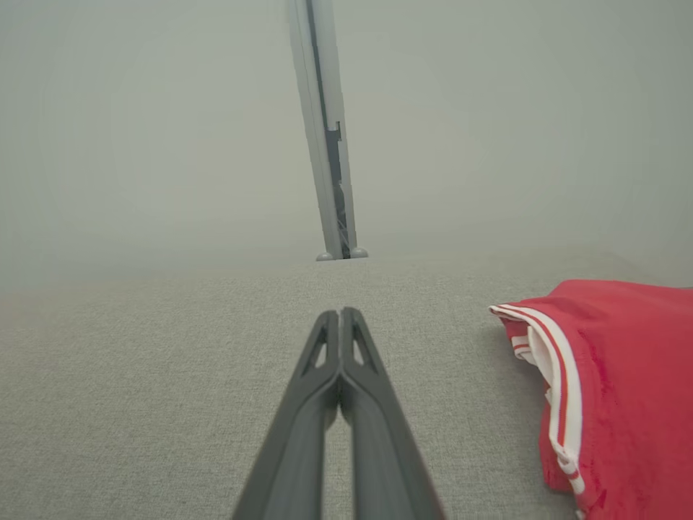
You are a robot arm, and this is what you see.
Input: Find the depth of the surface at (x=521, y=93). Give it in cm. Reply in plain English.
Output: It's roughly 65.7 centimetres from the lens.
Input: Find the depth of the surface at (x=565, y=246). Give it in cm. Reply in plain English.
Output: It's roughly 46.6 centimetres from the lens.
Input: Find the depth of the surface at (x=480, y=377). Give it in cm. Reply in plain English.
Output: It's roughly 27.2 centimetres from the lens.
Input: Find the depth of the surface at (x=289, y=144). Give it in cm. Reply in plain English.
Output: It's roughly 70.7 centimetres from the lens.
